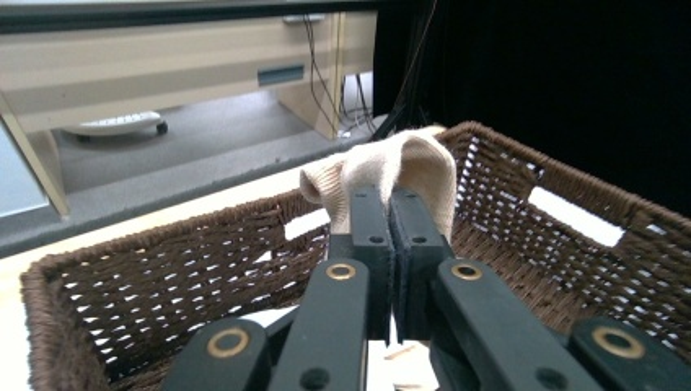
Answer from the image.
Say which is more distant from the camera: point (489, 307) or point (300, 75). -> Between point (300, 75) and point (489, 307), the one that lies farther from the camera is point (300, 75).
How far from the camera would you say point (354, 95) is? [cm] Roughly is fine. -> From the lens, point (354, 95) is about 187 centimetres away.
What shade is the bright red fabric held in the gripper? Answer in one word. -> Cream
depth of the point located at (391, 171)
[cm] Roughly is fine. -> The distance between the lens and the point located at (391, 171) is 11 centimetres.
Which one is more in the foreground, point (589, 290) or point (198, 147)? -> Between point (198, 147) and point (589, 290), the nearer to the camera turns out to be point (589, 290).
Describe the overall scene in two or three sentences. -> A dark robotic gripper holds a piece of cream-coloured knit fabric over a brown woven basket. Behind it are pale desk-like furniture, some hanging cables and a grey floor. The upper right of the view is very dark.
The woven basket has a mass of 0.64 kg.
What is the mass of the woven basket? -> The woven basket has a mass of 0.64 kg.
